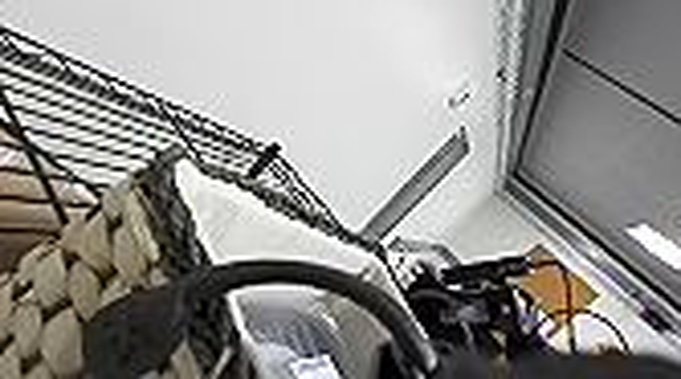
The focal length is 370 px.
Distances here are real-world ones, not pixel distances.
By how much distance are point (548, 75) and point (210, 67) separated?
6.195ft

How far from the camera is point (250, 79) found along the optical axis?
2.407ft

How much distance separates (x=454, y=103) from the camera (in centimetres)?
145.3

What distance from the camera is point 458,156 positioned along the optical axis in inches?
80.01

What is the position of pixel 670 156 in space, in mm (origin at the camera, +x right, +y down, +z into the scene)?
(1528, -151, 1695)

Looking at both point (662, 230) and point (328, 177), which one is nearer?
point (328, 177)

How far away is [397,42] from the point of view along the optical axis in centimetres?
97.8

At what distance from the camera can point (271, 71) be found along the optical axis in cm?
75.6

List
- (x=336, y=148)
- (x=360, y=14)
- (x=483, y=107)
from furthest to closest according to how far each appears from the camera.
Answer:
(x=483, y=107), (x=336, y=148), (x=360, y=14)

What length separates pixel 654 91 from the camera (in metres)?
1.500

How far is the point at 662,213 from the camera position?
207.2 cm

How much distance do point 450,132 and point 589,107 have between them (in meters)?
0.815

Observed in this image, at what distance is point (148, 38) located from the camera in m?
0.551

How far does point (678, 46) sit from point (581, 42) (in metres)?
0.380

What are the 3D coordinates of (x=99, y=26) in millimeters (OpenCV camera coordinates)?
(-329, -223, 499)

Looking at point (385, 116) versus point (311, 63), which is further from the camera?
point (385, 116)

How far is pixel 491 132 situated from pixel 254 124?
1.673 metres
